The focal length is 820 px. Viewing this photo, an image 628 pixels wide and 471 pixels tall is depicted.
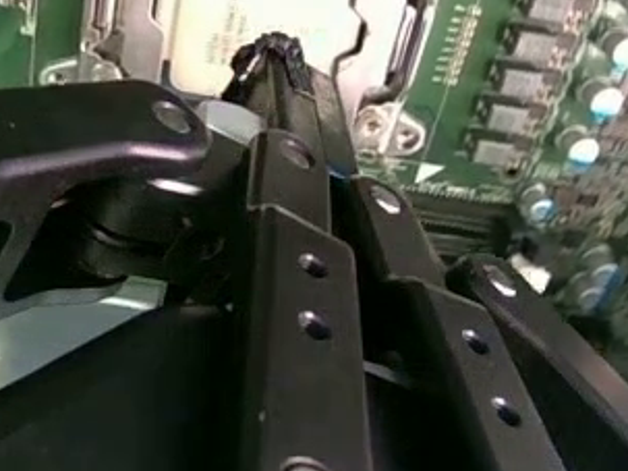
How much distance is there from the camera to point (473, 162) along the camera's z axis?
232 mm

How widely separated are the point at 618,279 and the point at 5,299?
207 mm

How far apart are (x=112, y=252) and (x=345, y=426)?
0.05 m

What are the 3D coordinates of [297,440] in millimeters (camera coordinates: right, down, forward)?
(-2, 17, 71)

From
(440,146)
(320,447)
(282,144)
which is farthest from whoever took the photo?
(440,146)

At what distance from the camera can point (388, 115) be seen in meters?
0.22

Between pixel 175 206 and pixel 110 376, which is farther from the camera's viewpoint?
pixel 175 206

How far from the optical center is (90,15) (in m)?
0.19

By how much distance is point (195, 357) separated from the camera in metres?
0.09

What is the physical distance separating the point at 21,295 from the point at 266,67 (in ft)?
0.24

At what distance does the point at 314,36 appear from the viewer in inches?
7.78

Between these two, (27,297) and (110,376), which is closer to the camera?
(110,376)

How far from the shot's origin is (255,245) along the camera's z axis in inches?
3.82

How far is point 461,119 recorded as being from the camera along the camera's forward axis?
0.23 meters

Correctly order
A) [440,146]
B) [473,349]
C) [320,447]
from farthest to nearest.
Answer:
[440,146] > [473,349] > [320,447]

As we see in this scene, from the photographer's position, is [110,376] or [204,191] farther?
[204,191]

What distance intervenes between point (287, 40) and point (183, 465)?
0.11 m

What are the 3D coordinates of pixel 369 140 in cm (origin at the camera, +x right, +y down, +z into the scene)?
(1.5, -2.6, 22.2)

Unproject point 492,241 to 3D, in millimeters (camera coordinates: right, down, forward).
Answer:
(51, 1, 244)

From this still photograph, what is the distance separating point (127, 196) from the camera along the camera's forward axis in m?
0.11

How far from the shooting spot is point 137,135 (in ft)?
0.35
